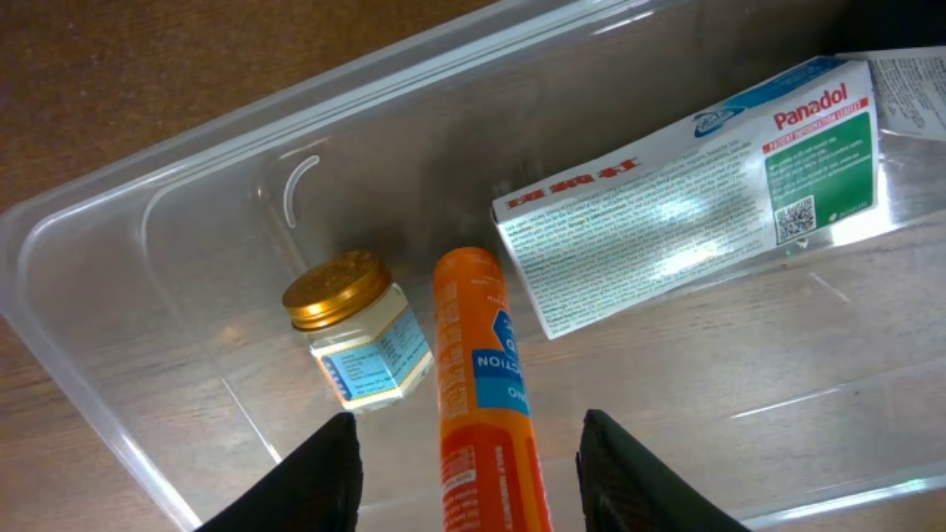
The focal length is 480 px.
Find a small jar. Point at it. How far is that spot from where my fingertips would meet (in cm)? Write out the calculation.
Where the fingertips would meet: pixel (469, 437), depth ≈ 9.5 cm
Small jar: pixel (343, 302), depth ≈ 16.1 cm
Ahead = object depth - fingertip depth = 16.1 - 9.5 = 6.6 cm
Right of the fingertips ≈ -4.3 cm
Down from the fingertips ≈ -2.2 cm
Straight-line distance = √(ahead² + right² + down²) = √(6.6² + (-4.3)² + (-2.2)²) = 8.2 cm
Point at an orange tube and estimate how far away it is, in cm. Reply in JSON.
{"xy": [464, 281], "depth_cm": 16.9}
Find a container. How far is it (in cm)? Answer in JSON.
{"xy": [770, 374], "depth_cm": 22.3}
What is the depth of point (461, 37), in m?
0.168
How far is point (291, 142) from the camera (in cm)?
18.2
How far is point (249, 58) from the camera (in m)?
0.171
